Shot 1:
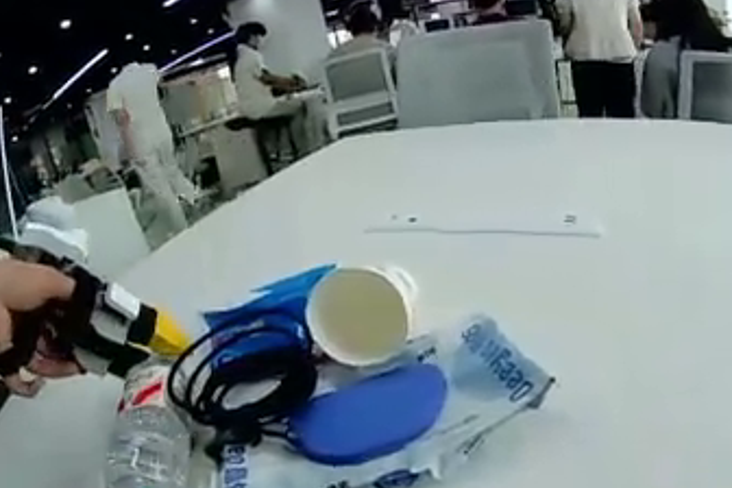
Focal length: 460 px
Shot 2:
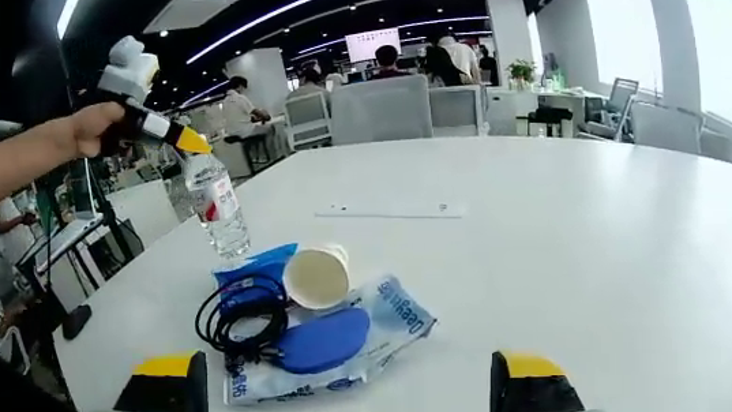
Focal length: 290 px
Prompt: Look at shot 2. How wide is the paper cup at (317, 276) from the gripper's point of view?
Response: 0.076 m

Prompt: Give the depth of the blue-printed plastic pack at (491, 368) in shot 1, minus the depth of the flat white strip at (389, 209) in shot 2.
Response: -0.268 m

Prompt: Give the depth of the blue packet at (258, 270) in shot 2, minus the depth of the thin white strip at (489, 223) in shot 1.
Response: -0.158 m

